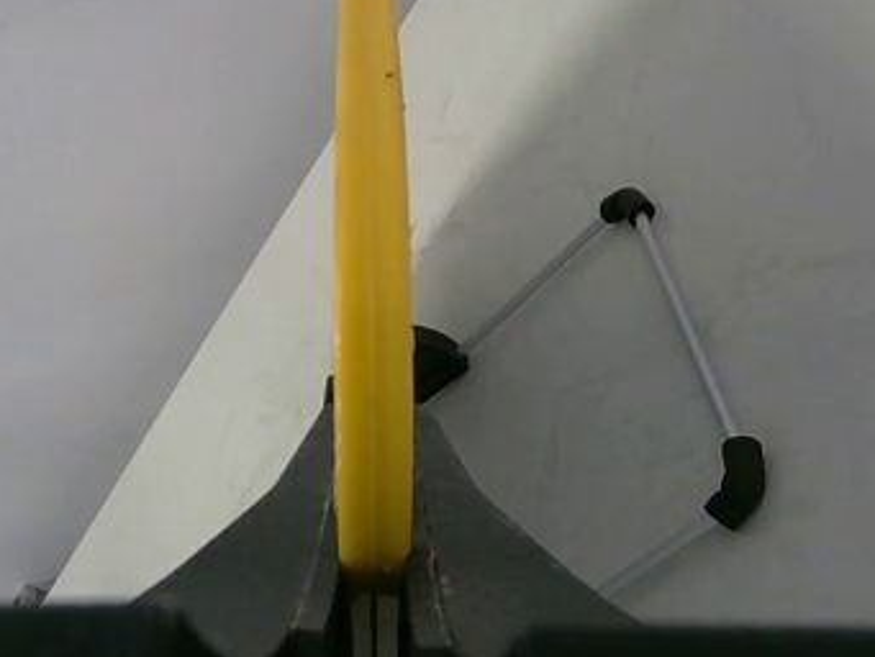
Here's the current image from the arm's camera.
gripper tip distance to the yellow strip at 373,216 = 7 cm
